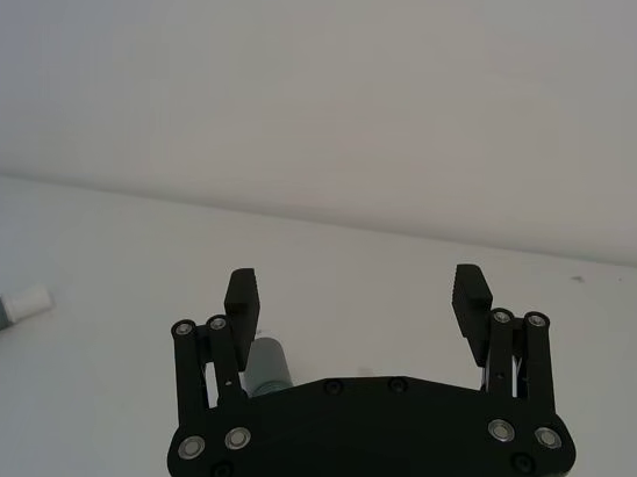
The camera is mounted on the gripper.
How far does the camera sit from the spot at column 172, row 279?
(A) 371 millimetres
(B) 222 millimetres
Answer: (A)
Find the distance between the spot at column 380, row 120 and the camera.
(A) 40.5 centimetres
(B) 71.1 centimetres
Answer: (A)
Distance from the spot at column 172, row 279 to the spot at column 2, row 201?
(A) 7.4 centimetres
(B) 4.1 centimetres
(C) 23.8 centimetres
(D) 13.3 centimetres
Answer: (C)
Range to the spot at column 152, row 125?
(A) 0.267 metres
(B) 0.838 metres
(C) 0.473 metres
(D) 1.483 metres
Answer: (C)
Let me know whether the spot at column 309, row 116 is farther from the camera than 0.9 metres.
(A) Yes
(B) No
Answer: (B)
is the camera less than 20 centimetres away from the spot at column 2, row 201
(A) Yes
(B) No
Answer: (B)
